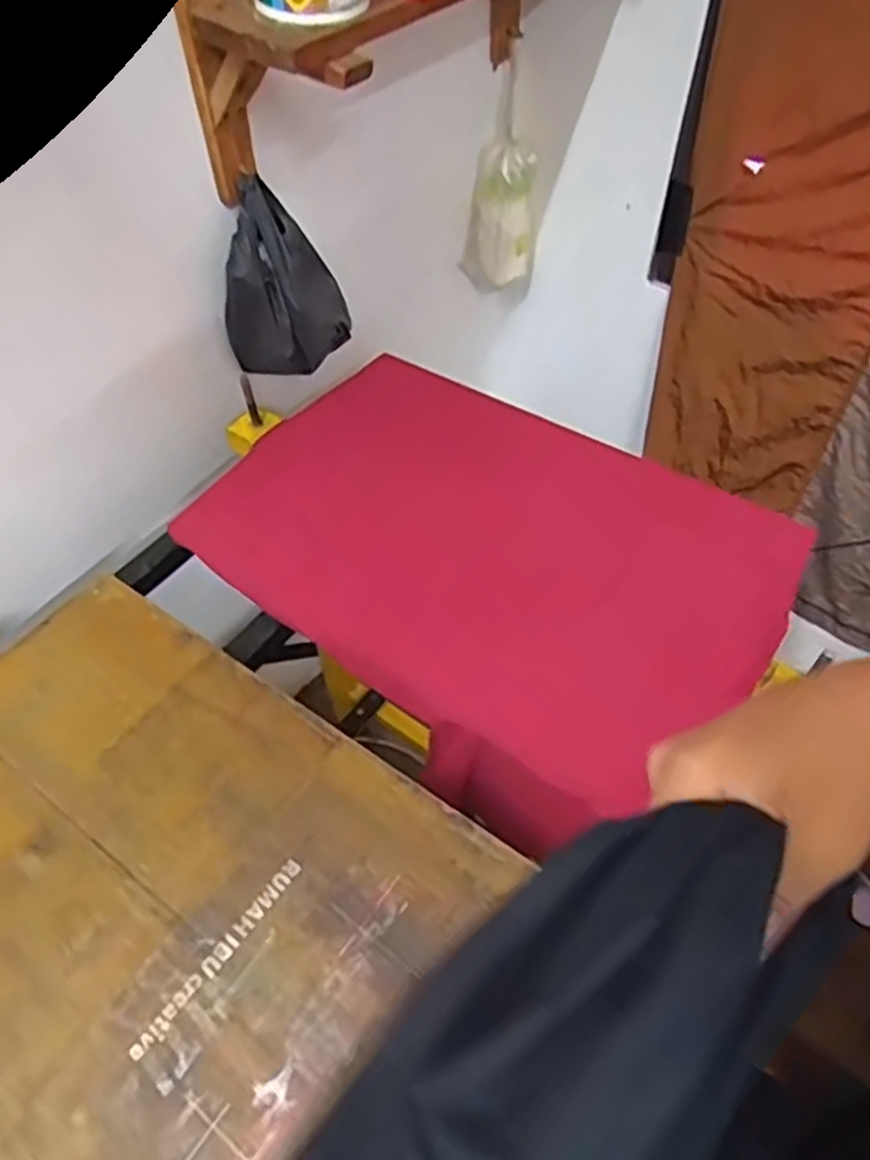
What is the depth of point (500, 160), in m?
1.29
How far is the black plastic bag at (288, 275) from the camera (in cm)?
95.9
